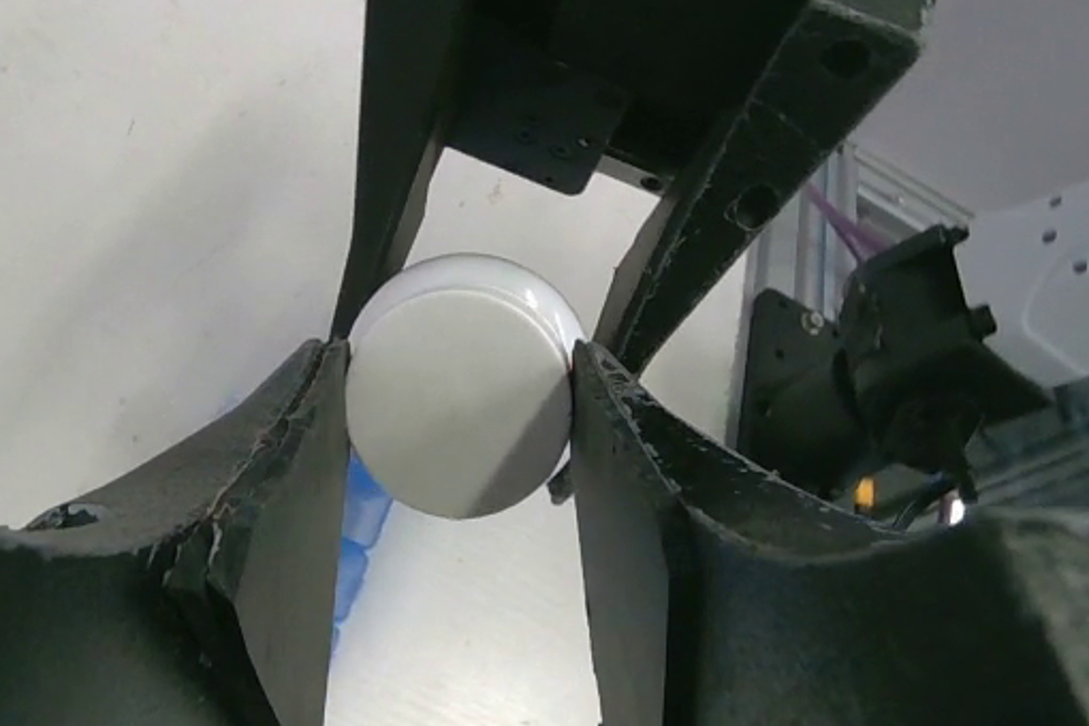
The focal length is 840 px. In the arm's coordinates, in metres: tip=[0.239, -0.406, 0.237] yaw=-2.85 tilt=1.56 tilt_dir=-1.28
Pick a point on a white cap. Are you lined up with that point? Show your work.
White cap: pixel (458, 376)
Going straight down, the gripper lands at: (462, 359)
Offset right in the image ≈ -0.003 m
Offset up in the image ≈ -0.006 m
Image right, in the arm's axes = (cos(yaw), sin(yaw)) = (cos(-2.85), sin(-2.85)) = (-0.958, -0.287)
Image up, in the arm's axes = (-sin(yaw), cos(yaw)) = (0.287, -0.958)
Move = offset right × image right + offset up × image up = -0.003 × (-0.958, -0.287) + (-0.006) × (0.287, -0.958) = (0.001, 0.007) m
Target = tip + move = (0.239, -0.406) + (0.001, 0.007) = (0.240, -0.399) m
Distance to move = √(0.001² + 0.007²) = 0.007 m
Lined up (within 0.02 m)? 0.007 < 0.02, so yes
